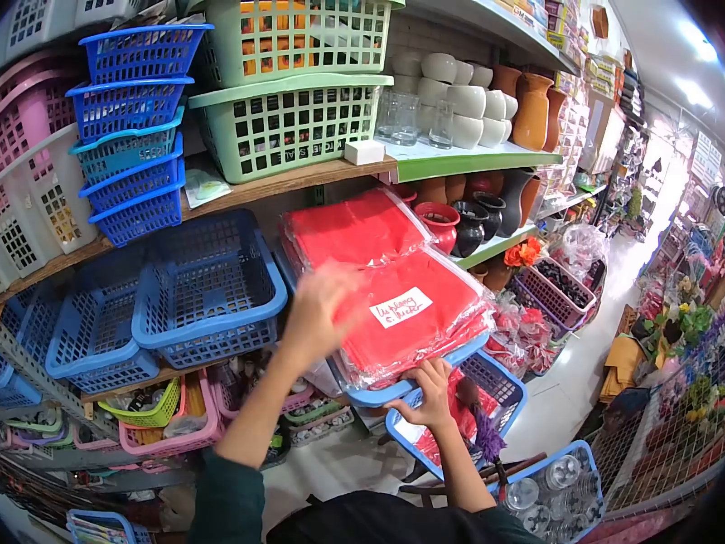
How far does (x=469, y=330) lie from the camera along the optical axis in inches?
16.78

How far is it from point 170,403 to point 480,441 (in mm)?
798

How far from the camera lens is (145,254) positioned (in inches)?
23.36

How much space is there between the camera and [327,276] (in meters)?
0.378

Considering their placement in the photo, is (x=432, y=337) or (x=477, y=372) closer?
(x=432, y=337)

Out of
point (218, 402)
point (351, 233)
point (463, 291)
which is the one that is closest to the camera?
point (463, 291)

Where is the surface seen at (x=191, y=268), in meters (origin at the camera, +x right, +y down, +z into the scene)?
(-0.484, -0.009, 0.685)

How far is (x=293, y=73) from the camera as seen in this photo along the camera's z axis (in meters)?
0.268

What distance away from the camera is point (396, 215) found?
569 mm

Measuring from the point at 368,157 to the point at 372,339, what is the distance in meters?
0.269

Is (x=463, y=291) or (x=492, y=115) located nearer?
(x=463, y=291)

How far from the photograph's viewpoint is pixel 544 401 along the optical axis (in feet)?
4.402

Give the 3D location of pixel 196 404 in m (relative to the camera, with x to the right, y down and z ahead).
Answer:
(-0.465, 0.380, 0.617)

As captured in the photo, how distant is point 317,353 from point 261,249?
0.337 metres

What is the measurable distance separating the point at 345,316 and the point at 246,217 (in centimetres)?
53.1

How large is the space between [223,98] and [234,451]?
0.480 meters

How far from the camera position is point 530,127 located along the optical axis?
0.686 m

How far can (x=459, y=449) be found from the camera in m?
0.368

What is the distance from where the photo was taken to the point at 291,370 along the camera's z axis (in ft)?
1.093

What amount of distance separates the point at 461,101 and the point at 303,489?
1.717 meters

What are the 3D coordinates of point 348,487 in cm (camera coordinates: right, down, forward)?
(-5.2, 111.0, 111.0)

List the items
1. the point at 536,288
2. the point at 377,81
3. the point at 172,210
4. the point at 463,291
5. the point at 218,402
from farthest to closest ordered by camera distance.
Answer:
the point at 536,288 > the point at 218,402 > the point at 463,291 > the point at 377,81 > the point at 172,210

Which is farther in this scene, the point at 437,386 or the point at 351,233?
the point at 351,233
